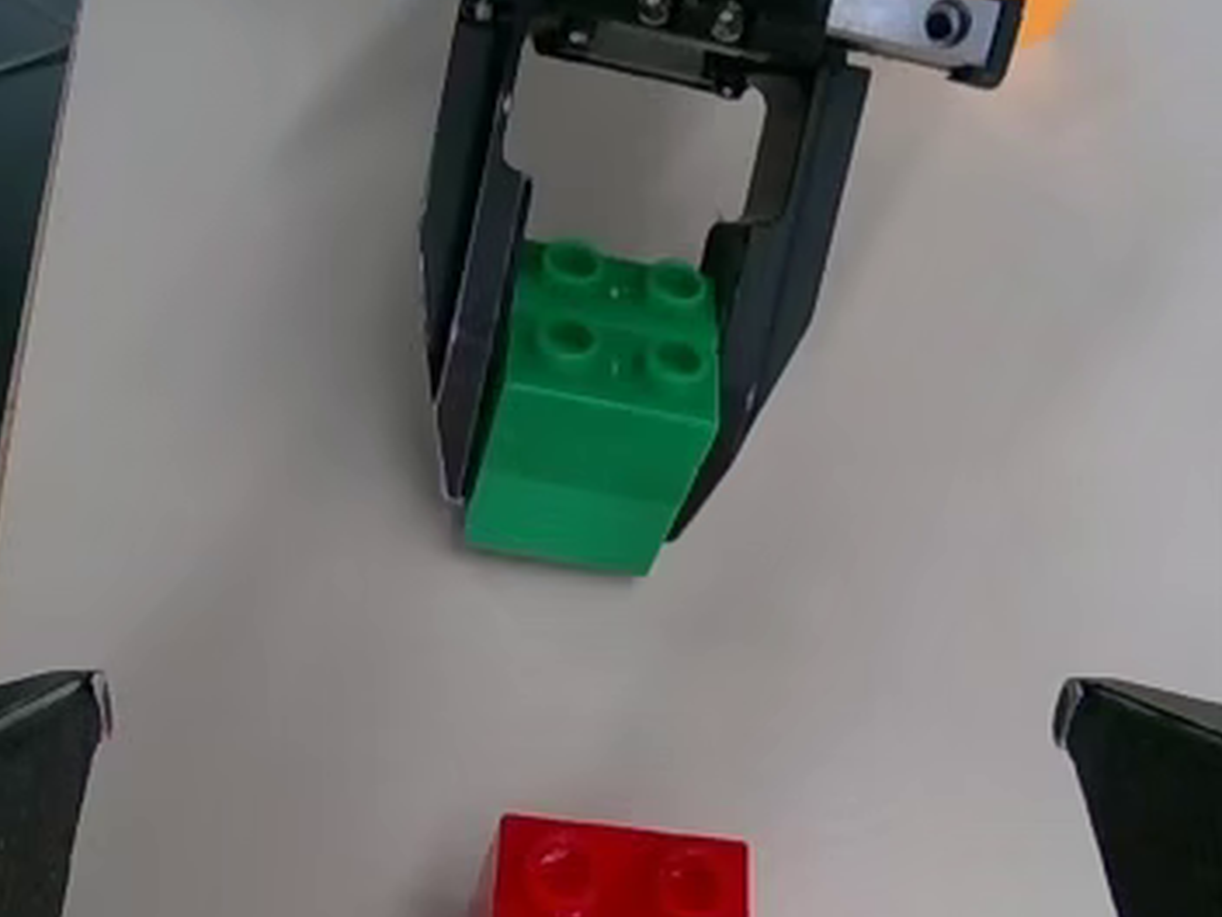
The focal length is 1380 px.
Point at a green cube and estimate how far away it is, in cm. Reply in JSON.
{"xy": [609, 390], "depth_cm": 18.7}
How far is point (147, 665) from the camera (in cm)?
20.5
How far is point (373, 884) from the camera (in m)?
0.19
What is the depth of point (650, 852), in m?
0.16
